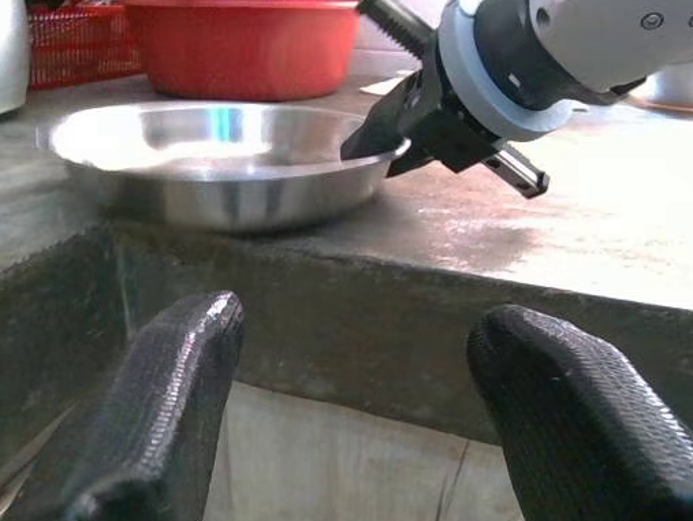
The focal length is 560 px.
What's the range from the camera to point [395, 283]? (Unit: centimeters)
About 22.0 centimeters
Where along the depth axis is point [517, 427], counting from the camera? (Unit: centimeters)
About 8.5 centimeters
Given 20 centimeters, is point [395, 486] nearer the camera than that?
No
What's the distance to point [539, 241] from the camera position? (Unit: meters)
About 0.245 meters
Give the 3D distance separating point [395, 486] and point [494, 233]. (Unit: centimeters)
About 14.7 centimeters
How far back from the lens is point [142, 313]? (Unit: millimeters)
About 266 millimeters
